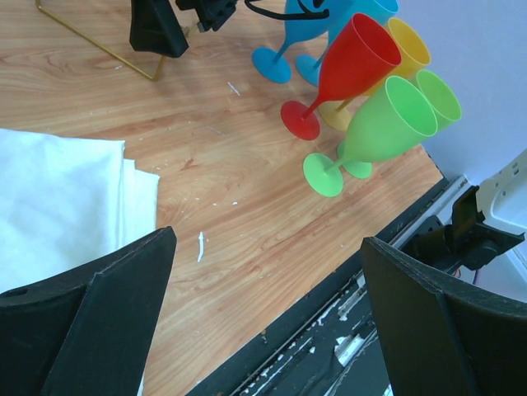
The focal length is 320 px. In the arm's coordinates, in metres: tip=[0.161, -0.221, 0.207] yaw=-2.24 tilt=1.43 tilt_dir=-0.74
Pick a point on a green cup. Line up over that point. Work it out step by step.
Green cup: pixel (396, 119)
Going straight down, the gripper lands at: (167, 315)
Gap right in the picture ≈ 0.167 m
Gap up in the picture ≈ 0.191 m
Picture right, in the arm's axes = (cos(yaw), sin(yaw)) = (cos(-2.24), sin(-2.24)) = (-0.620, -0.784)
Picture up, in the arm's axes = (-sin(yaw), cos(yaw)) = (0.784, -0.620)
Move = gap right * picture right + gap up * picture up = 0.167 * (-0.620, -0.784) + 0.191 * (0.784, -0.620) = (0.046, -0.249) m
Goal = tip + move = (0.161, -0.221) + (0.046, -0.249) = (0.207, -0.470) m
Length of the move = sqrt(0.046^2 + (-0.249)^2) = 0.253 m
Lined up before moving (within 0.02 m)? 0.253 >= 0.02, so no
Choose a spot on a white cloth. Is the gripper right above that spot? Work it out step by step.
White cloth: pixel (76, 201)
Going straight down, the gripper lands at: (167, 315)
Gap right in the picture ≈ -0.102 m
Gap up in the picture ≈ 0.080 m
Picture right, in the arm's axes = (cos(yaw), sin(yaw)) = (cos(-2.24), sin(-2.24)) = (-0.620, -0.784)
Picture up, in the arm's axes = (-sin(yaw), cos(yaw)) = (0.784, -0.620)
Move = gap right * picture right + gap up * picture up = -0.102 * (-0.620, -0.784) + 0.080 * (0.784, -0.620) = (0.126, 0.030) m
Goal = tip + move = (0.161, -0.221) + (0.126, 0.030) = (0.287, -0.191) m
Length of the move = sqrt(0.126^2 + 0.030^2) = 0.130 m
Lined up (within 0.02 m)? 0.130 >= 0.02, so no
